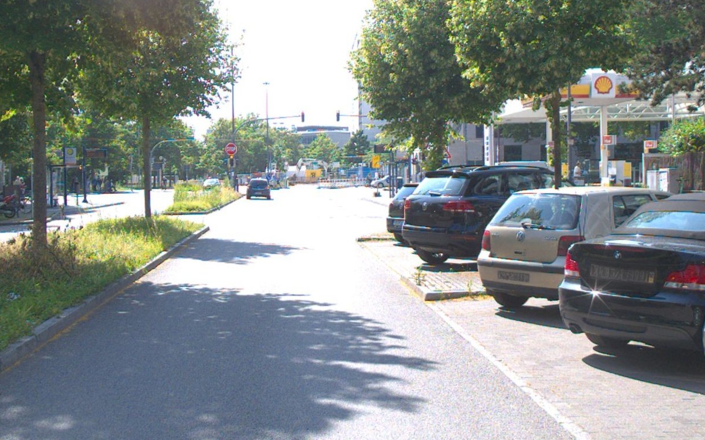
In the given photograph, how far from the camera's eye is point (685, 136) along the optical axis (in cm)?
2971

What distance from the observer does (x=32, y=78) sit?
1378 centimetres

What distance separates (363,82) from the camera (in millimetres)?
25913

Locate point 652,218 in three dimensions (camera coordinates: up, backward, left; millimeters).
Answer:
(20, -8570, -2698)

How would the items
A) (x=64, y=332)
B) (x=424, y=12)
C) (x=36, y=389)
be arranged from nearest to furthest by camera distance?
(x=36, y=389), (x=64, y=332), (x=424, y=12)

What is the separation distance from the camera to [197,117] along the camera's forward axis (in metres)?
24.5

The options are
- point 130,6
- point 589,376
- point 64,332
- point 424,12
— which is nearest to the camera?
point 589,376

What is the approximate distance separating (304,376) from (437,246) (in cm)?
909

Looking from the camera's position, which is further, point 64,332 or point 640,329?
point 64,332

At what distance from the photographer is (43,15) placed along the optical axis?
12097 mm

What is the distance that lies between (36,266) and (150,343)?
4.52 m

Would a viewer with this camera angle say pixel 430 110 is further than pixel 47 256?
Yes

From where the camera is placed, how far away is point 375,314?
1083 centimetres

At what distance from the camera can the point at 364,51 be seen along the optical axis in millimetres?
24998

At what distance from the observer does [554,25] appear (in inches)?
556

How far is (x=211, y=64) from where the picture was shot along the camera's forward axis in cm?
2446

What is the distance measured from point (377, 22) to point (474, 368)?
18.7 metres

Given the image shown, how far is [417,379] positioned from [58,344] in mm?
3497

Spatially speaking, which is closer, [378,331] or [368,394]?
[368,394]

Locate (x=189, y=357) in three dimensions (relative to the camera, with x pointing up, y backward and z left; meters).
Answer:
(-1.14, -8.15, 1.42)

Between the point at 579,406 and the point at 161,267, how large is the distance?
1073cm

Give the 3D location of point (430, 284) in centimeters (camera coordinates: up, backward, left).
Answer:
(-83, -1265, -105)

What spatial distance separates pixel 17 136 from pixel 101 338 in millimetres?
29617
